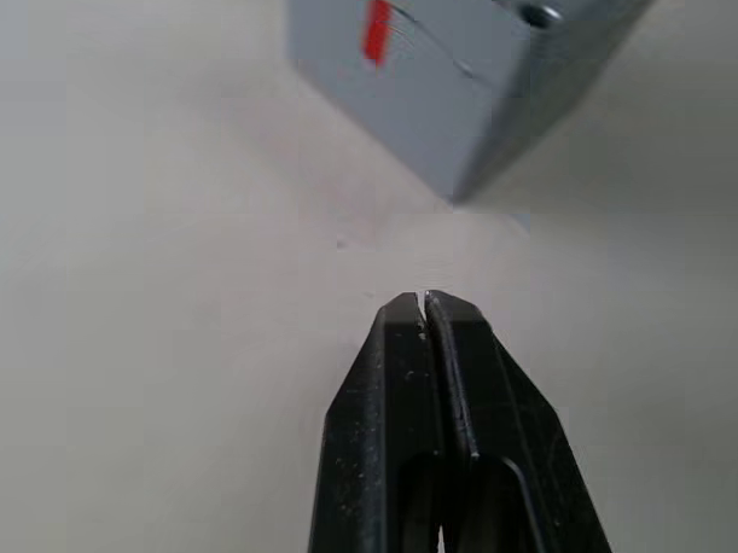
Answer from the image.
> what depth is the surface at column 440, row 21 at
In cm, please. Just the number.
10.1
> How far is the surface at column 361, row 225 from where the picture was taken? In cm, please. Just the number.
13.4
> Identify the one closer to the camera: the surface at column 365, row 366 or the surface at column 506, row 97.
surface at column 365, row 366
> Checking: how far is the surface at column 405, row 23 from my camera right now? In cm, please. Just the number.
10.7
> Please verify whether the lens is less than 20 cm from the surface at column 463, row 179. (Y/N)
Y
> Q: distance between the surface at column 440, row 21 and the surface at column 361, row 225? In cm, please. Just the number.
5.5
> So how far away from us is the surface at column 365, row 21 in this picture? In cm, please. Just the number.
11.6
